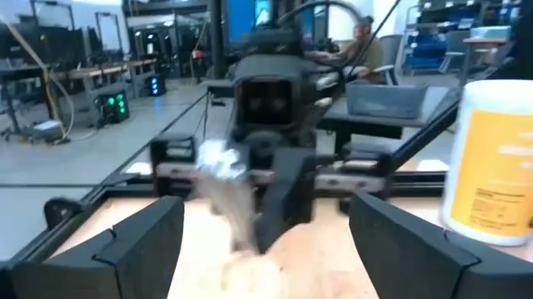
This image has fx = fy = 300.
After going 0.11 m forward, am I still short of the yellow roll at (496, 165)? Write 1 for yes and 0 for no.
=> 1
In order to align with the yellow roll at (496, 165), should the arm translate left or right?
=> right
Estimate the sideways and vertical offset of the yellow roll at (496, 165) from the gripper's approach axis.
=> right 0.317 m and down 0.094 m
